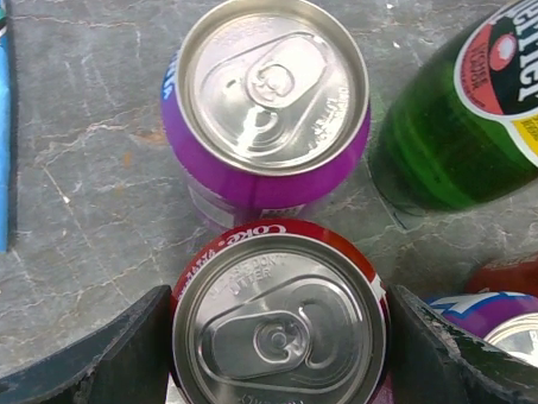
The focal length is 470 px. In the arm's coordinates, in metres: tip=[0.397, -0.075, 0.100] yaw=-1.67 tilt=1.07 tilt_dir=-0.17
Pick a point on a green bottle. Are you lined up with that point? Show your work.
Green bottle: at (520, 92)
Spot straight below the gripper: (281, 296)
Offset right in the image: about 0.066 m
Offset up in the image: about 0.056 m
Image right, in the arm's axes = (cos(yaw), sin(yaw)) = (cos(-1.67), sin(-1.67)) = (-0.099, -0.995)
Image up, in the arm's axes = (-sin(yaw), cos(yaw)) = (0.995, -0.099)
Move = offset right * image right + offset up * image up = 0.066 * (-0.099, -0.995) + 0.056 * (0.995, -0.099) = (0.049, -0.071) m
Goal = tip + move = (0.397, -0.075) + (0.049, -0.071) = (0.446, -0.146) m
Length of the move = sqrt(0.049^2 + (-0.071)^2) = 0.086 m
Lined up (within 0.02 m)? 0.086 >= 0.02, so no
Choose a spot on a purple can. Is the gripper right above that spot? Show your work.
Purple can: at (264, 95)
Spot straight below the gripper: (281, 296)
Offset right in the image: about -0.008 m
Offset up in the image: about 0.051 m
Image right, in the arm's axes = (cos(yaw), sin(yaw)) = (cos(-1.67), sin(-1.67)) = (-0.099, -0.995)
Image up, in the arm's axes = (-sin(yaw), cos(yaw)) = (0.995, -0.099)
Move = offset right * image right + offset up * image up = -0.008 * (-0.099, -0.995) + 0.051 * (0.995, -0.099) = (0.052, 0.003) m
Goal = tip + move = (0.397, -0.075) + (0.052, 0.003) = (0.449, -0.072) m
Length of the move = sqrt(0.052^2 + 0.003^2) = 0.052 m
Lined up (within 0.02 m)? 0.052 >= 0.02, so no
